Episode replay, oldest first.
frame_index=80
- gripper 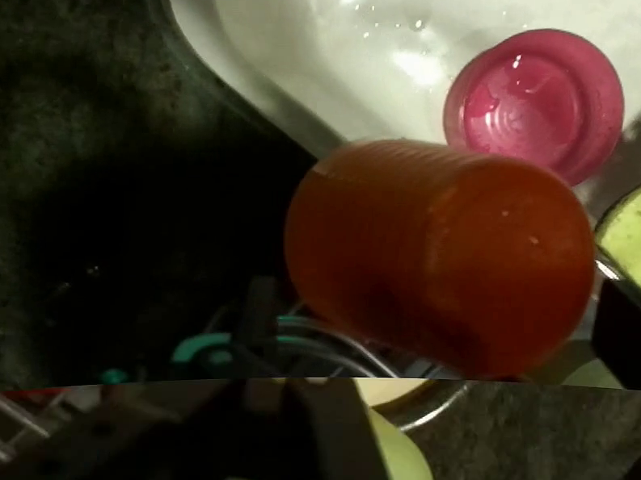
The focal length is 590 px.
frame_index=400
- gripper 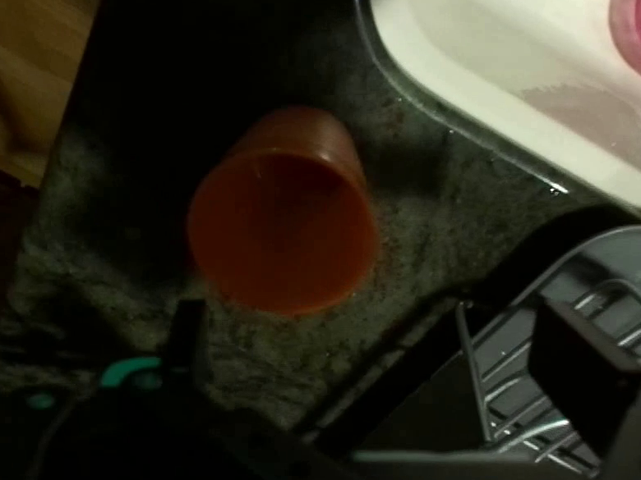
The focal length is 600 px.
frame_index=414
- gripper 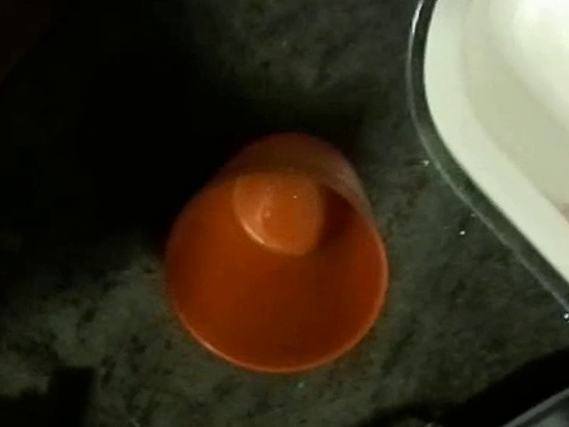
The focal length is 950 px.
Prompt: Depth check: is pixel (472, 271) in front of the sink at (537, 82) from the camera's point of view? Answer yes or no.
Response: Yes.

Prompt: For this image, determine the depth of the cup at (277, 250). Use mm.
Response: 400 mm.

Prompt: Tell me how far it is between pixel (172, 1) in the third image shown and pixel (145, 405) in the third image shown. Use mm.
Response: 188 mm.

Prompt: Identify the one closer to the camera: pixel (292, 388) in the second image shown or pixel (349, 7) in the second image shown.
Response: Pixel (349, 7) in the second image shown.

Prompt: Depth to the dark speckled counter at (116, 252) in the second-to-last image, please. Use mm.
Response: 351 mm.

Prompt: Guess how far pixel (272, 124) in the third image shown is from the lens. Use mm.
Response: 397 mm.

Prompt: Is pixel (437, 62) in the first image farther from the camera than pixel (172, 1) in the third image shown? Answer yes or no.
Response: Yes.

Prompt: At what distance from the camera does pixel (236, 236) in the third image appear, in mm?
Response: 394 mm.

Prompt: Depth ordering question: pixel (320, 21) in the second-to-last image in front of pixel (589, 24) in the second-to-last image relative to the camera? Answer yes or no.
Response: Yes.

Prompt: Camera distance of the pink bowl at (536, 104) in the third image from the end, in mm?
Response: 475 mm.

